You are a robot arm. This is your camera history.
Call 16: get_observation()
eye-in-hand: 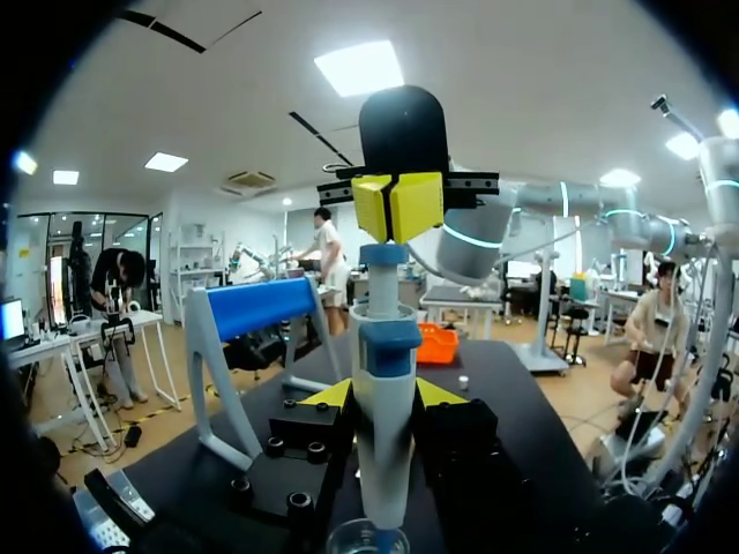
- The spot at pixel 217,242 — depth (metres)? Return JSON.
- {"answer_m": 4.18}
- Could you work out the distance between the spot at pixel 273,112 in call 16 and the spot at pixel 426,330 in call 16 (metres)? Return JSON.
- {"answer_m": 2.52}
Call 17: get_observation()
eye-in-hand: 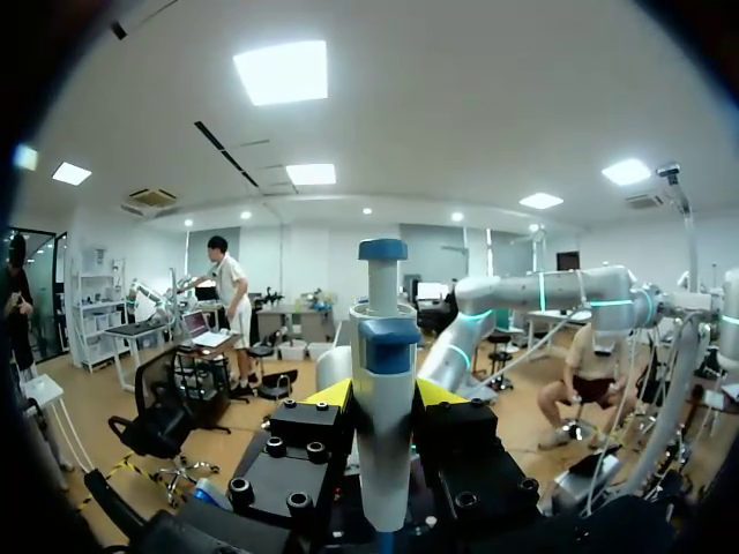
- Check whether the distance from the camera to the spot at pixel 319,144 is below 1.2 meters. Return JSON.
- {"answer": false}
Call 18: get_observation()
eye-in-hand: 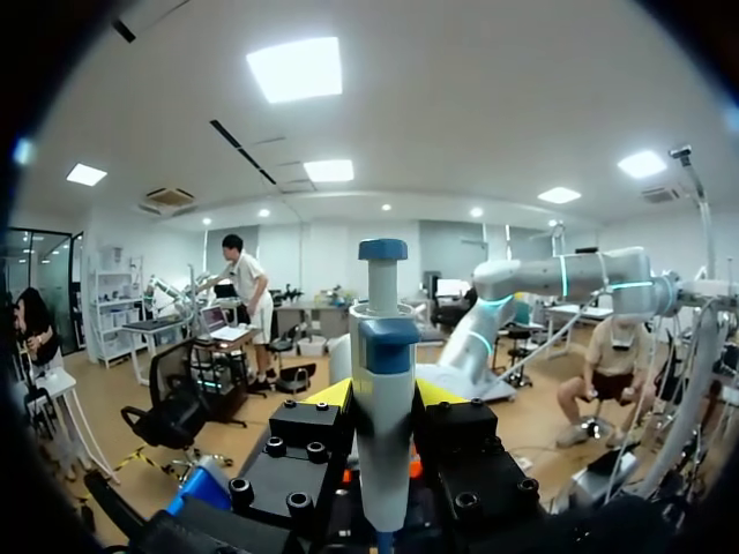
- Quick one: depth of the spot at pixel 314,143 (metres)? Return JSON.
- {"answer_m": 2.20}
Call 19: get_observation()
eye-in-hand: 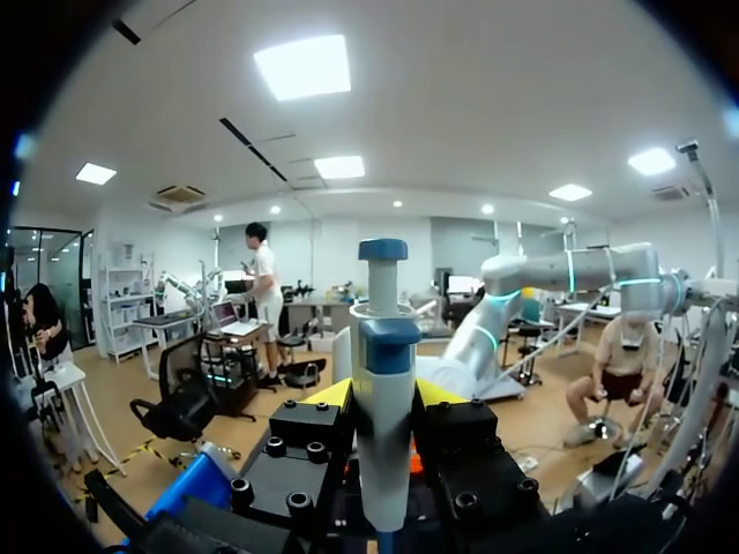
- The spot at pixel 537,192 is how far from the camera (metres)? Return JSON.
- {"answer_m": 3.44}
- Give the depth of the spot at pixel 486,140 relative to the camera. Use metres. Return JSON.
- {"answer_m": 2.11}
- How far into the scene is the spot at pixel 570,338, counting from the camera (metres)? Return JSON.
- {"answer_m": 3.61}
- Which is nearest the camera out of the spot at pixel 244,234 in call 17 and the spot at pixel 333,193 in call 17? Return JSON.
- {"answer": "spot at pixel 333,193 in call 17"}
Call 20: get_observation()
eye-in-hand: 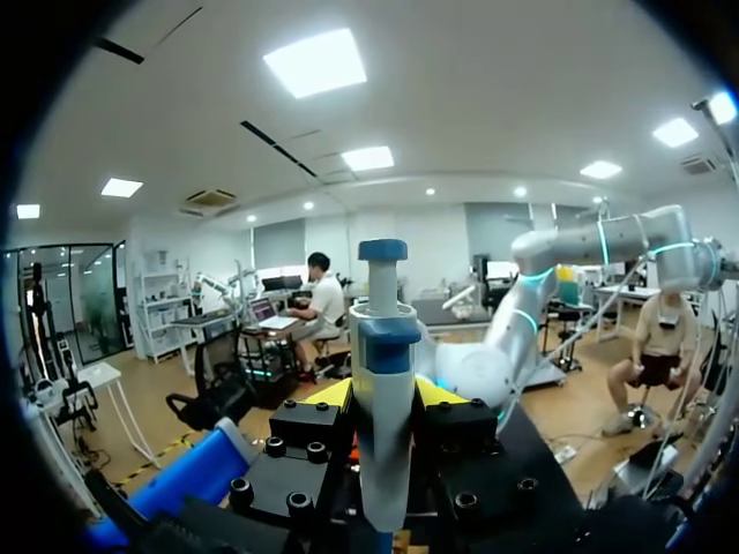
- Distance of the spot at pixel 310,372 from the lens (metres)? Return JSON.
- {"answer_m": 2.56}
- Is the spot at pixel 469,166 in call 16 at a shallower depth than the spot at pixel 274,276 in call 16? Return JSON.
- {"answer": false}
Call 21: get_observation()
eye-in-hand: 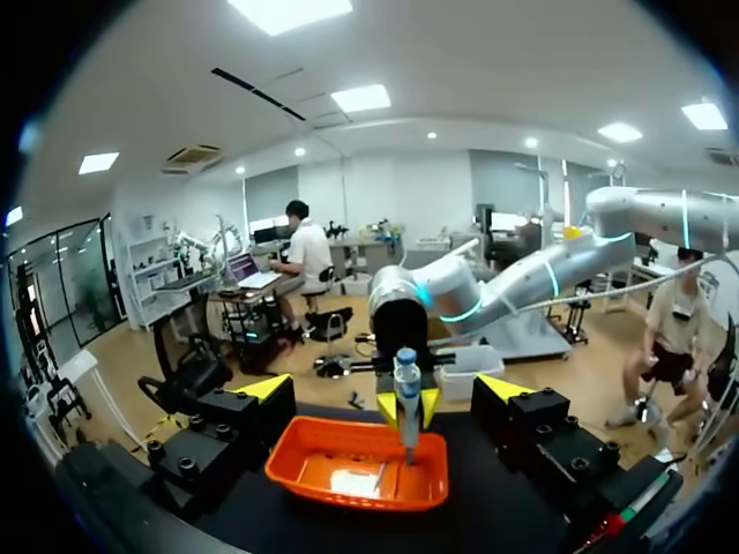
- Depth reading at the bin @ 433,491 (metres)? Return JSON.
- {"answer_m": 0.31}
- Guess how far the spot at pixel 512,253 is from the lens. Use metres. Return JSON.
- {"answer_m": 3.91}
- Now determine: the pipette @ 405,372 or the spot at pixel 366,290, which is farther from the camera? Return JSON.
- {"answer": "spot at pixel 366,290"}
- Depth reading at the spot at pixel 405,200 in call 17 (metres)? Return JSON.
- {"answer_m": 3.86}
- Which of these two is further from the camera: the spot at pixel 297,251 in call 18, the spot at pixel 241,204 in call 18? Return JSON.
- {"answer": "spot at pixel 297,251 in call 18"}
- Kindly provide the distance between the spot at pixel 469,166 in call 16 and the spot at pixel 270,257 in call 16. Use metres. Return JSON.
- {"answer_m": 3.35}
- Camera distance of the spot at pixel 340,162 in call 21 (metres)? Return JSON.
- {"answer_m": 4.69}
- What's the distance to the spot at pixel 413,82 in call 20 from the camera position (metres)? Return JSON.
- {"answer_m": 1.42}
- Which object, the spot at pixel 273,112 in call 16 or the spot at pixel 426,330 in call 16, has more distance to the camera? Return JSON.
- {"answer": "spot at pixel 273,112 in call 16"}
